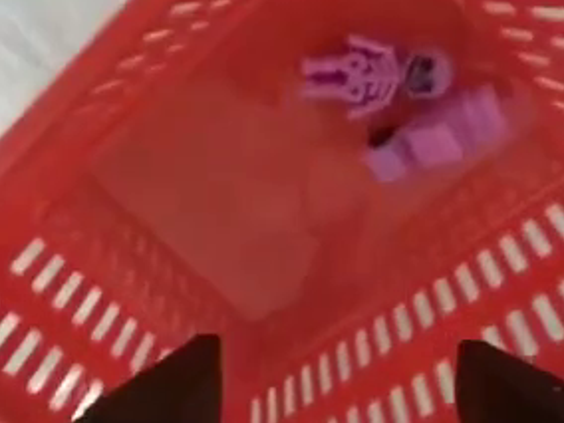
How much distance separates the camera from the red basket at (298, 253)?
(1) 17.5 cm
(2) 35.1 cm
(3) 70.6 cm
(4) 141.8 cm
1
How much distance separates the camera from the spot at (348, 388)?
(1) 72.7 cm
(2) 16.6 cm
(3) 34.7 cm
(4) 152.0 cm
2
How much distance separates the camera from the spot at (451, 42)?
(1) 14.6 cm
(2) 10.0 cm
1
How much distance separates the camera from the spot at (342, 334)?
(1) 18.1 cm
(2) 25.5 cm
1
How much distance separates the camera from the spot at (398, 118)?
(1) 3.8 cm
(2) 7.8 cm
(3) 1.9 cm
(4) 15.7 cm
4
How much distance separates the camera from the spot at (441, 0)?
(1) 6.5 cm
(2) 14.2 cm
2
